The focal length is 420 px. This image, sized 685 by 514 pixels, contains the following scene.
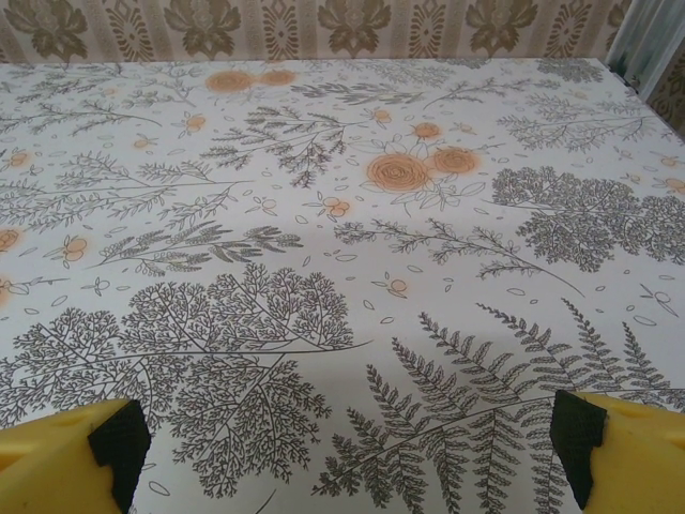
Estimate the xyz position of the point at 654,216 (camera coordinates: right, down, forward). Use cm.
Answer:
(18.3, -2.4, 24.5)

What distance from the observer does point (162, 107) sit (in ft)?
1.057

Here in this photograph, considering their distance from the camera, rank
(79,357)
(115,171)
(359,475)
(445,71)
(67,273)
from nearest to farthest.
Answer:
(359,475) < (79,357) < (67,273) < (115,171) < (445,71)

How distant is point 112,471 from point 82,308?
0.467 feet

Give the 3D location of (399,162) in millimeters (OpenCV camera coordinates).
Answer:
(36, -63, 278)

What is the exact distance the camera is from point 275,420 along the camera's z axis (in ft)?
0.542

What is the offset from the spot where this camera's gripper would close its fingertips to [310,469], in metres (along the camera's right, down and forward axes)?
(-0.014, 0.043, 0.060)

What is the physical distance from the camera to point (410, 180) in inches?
10.43

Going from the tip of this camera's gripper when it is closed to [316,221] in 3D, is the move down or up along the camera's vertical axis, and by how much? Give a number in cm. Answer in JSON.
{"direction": "up", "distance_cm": 5.6}

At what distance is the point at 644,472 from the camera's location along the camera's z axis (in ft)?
0.218

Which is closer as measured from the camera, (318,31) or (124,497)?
(124,497)

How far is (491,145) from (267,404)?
229 mm

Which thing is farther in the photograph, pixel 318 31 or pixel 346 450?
pixel 318 31

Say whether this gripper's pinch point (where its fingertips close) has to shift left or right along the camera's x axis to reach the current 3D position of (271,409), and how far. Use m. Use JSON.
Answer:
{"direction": "left", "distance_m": 0.031}

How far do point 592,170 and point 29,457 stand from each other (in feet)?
1.022

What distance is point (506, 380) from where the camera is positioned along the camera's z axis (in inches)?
6.96

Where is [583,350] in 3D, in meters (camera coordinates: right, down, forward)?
(0.107, 0.042, 0.186)

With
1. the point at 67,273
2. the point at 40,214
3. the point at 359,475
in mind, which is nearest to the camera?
the point at 359,475

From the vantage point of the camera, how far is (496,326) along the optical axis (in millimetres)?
194

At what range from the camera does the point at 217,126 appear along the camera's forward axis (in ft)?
1.000

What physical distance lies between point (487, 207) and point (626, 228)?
0.259 feet

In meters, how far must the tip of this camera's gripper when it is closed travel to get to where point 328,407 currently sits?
0.080

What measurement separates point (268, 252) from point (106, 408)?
0.470 ft

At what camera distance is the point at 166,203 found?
249 mm

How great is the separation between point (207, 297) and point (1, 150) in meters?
0.208

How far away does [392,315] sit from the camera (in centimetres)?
19.9

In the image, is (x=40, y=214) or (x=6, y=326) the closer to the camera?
(x=6, y=326)
